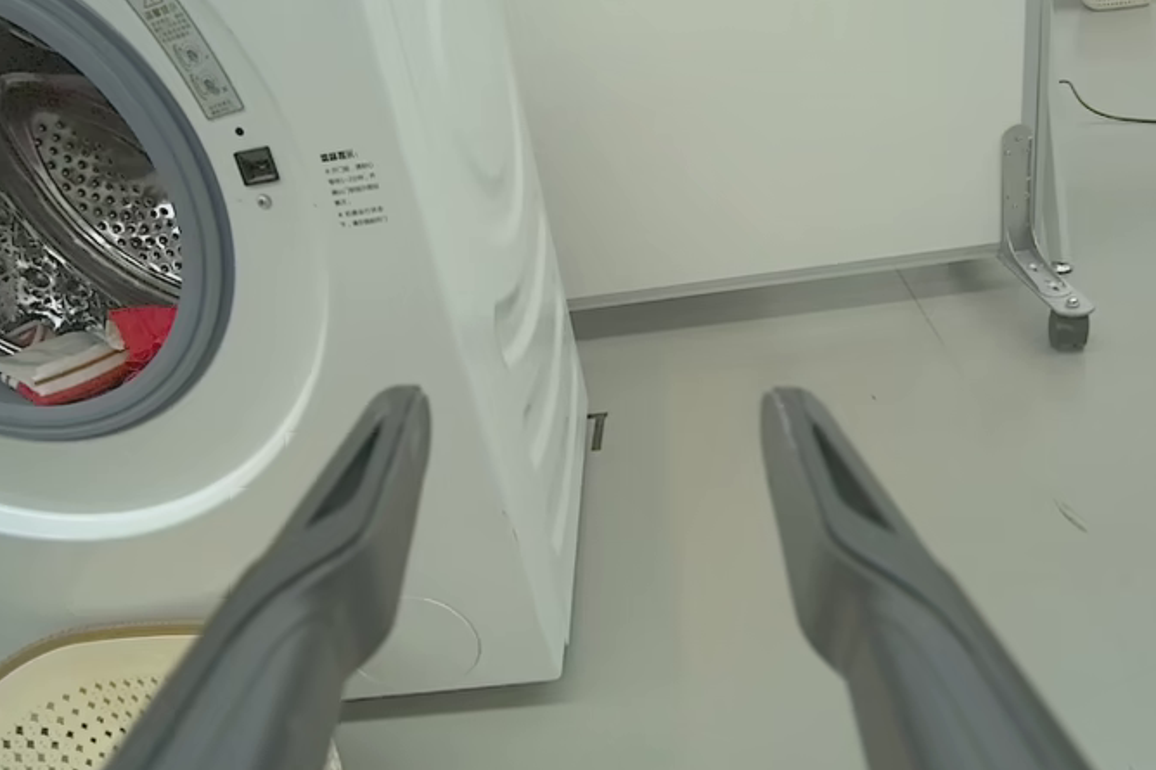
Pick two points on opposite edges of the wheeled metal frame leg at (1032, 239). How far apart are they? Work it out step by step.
Physical size ~ 25.2 cm
Endpoints: (1002, 148), (1069, 350)
Size in the image = sqrt((1069 - 1002)**2 + (350 - 148)**2) = 213 px
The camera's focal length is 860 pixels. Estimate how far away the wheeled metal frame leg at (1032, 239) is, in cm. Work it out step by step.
Distance from the camera = focal length * physical size / size in the image = 860 * 25.2 / 213 = 101.7 cm
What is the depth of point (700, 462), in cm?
92.0
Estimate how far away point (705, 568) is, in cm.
78.4
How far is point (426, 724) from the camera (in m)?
0.677
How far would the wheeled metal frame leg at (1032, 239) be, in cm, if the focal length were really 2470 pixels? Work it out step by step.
Distance from the camera = focal length * physical size / size in the image = 2470 * 25.2 / 213 = 292.2 cm
